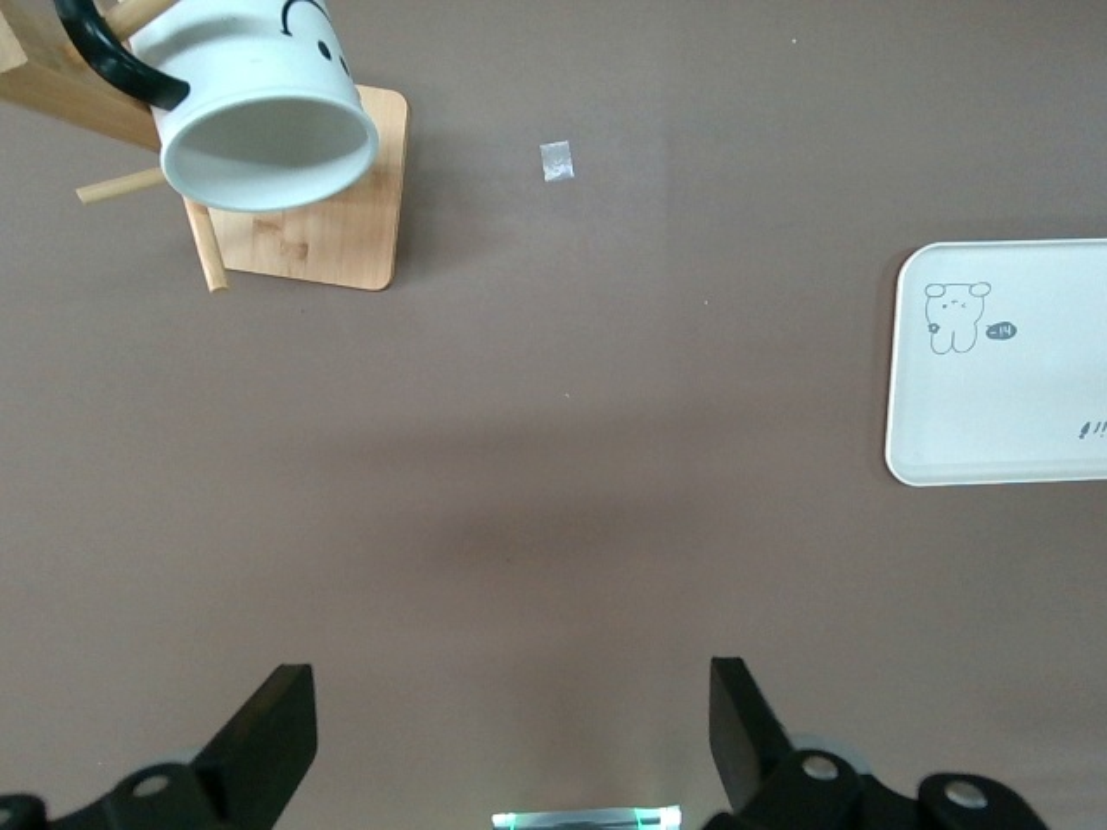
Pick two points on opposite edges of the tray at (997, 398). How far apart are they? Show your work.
Real size: about 21.8 cm
Edge pixels: (996, 242), (996, 483)
Size in pixels = 483 - 242 = 241 px
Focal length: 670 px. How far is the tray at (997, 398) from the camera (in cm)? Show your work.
Distance = focal length * real size / size in pixels = 670 * 21.8 / 241 = 60.6 cm
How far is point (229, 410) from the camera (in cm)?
59.2
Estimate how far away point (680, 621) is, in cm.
64.6
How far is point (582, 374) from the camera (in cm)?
59.5
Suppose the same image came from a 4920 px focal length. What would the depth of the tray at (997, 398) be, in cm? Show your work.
Distance = focal length * real size / size in pixels = 4920 * 21.8 / 241 = 445.0 cm
